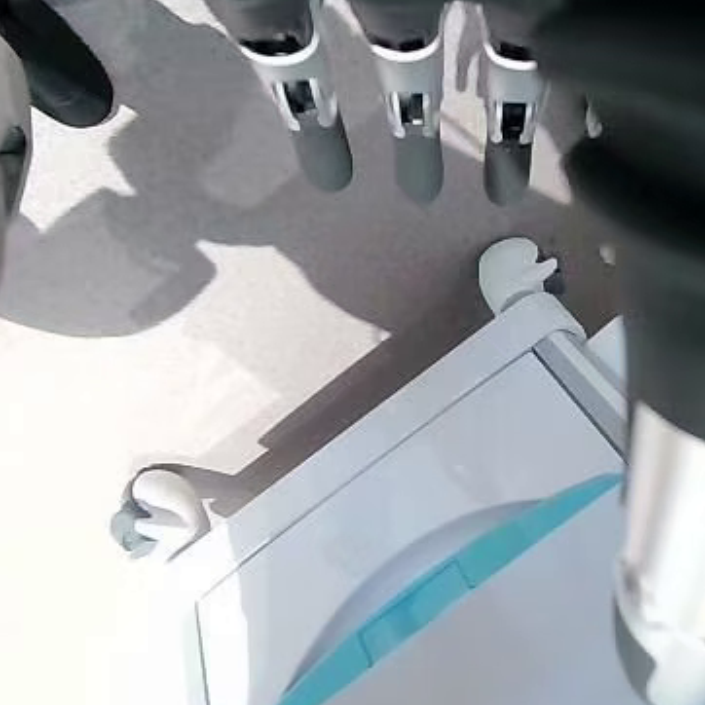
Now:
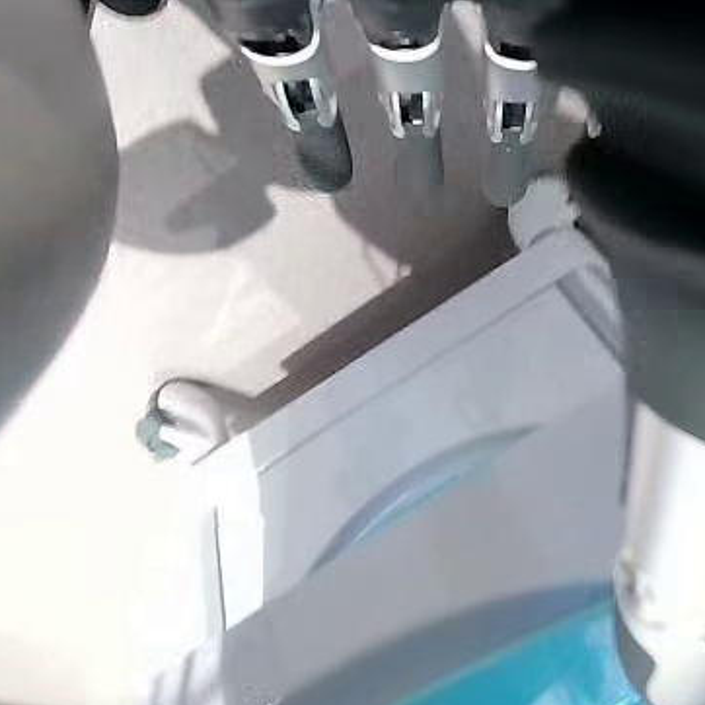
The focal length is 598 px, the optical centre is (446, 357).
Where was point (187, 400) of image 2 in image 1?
[165, 488]
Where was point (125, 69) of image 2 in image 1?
[84, 167]
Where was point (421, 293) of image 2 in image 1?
[399, 361]
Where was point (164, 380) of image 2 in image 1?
[141, 468]
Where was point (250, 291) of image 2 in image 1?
[224, 370]
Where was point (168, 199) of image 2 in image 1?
[135, 288]
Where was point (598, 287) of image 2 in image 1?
[573, 351]
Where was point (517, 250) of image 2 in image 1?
[491, 314]
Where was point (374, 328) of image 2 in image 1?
[355, 396]
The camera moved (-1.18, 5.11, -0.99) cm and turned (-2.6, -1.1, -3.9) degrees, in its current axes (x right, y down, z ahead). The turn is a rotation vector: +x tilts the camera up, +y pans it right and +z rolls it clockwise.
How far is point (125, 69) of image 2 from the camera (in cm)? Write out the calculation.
Same point in image 1: (84, 167)
Lens distortion: too large to triangulate
Depth ≈ 64.3 cm
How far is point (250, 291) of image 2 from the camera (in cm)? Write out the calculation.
Same point in image 1: (224, 370)
Lens distortion: small
Corrected for the turn = (224, 370) rotated by (2.6, 1.1, 3.9) degrees = (237, 328)
Shift in y = 328 - 291 = 37 px
Pixels from centre = 328 - 357 = -29 px
Depth = (focal length · move down - pixels from centre · move ahead) / shift = (598 · 5.11 - (-29) · (-0.99)) / 37 = (3055.78 - 28.71) / 37 = 3027.07 / 37 = 81.8 cm
